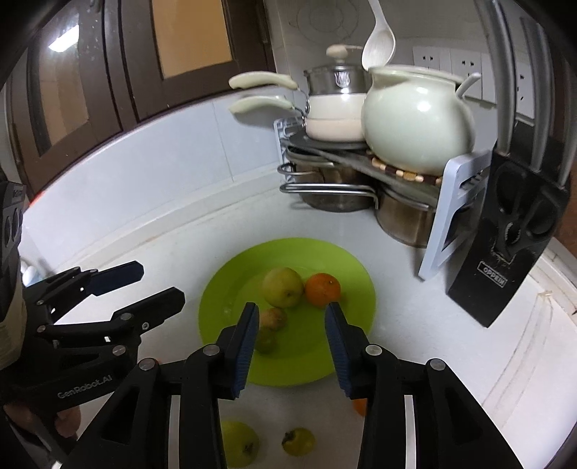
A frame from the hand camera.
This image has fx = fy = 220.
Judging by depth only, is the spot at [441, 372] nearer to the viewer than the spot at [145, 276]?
yep
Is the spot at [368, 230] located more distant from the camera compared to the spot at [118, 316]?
yep
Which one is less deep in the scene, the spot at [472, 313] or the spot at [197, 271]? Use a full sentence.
Between the spot at [472, 313] and the spot at [197, 271], the lens is nearest to the spot at [472, 313].
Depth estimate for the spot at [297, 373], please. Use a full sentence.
The picture puts the spot at [297, 373] at a depth of 19 centimetres.
